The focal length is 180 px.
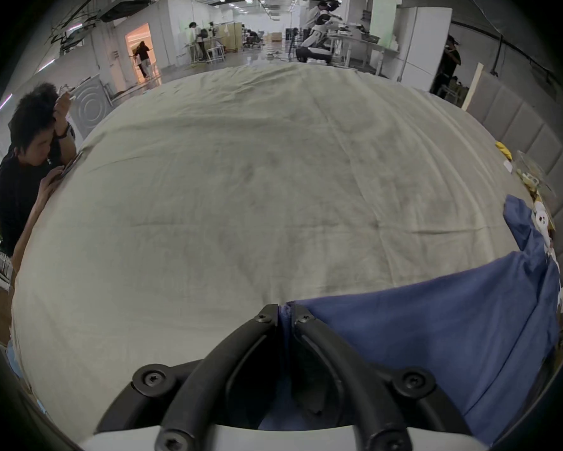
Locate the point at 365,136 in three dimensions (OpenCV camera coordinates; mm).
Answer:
(115, -124, 213)

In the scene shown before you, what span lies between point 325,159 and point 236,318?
169mm

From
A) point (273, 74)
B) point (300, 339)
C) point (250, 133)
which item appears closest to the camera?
point (300, 339)

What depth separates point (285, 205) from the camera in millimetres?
150

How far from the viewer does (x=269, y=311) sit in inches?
3.69

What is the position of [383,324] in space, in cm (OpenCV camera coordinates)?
(7.8, 7.5, 11.0)

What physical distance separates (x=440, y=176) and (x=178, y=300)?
32.7 cm

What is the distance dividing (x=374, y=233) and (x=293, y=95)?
0.308 meters

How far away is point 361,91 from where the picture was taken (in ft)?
1.099

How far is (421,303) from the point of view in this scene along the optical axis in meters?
0.113

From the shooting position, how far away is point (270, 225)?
14.0 centimetres

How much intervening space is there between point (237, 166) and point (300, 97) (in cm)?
22.6

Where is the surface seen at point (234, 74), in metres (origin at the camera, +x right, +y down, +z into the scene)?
(-0.151, -0.475, 0.424)

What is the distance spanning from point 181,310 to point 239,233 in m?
0.072

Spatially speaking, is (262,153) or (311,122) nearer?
(262,153)

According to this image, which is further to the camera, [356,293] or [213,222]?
[213,222]

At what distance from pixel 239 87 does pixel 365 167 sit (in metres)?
0.352

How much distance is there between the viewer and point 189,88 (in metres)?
0.379

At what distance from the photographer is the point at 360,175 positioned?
0.559 ft

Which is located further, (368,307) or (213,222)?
(213,222)

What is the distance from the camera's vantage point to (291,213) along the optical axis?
0.477 ft

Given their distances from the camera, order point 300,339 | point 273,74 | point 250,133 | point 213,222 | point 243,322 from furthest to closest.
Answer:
1. point 273,74
2. point 250,133
3. point 213,222
4. point 243,322
5. point 300,339

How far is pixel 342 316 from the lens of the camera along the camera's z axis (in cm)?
11.4
